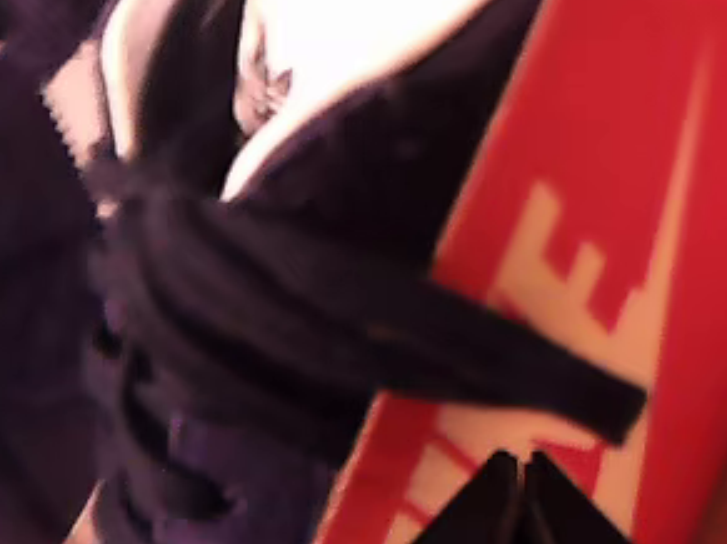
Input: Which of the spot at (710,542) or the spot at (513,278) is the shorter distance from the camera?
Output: The spot at (513,278).
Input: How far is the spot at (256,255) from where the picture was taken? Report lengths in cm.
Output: About 12.8 centimetres.
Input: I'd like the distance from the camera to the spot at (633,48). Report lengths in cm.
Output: About 13.0 centimetres.
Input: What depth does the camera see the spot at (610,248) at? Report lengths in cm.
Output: About 14.0 centimetres.
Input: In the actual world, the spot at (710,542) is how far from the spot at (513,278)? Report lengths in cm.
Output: About 8.5 centimetres.
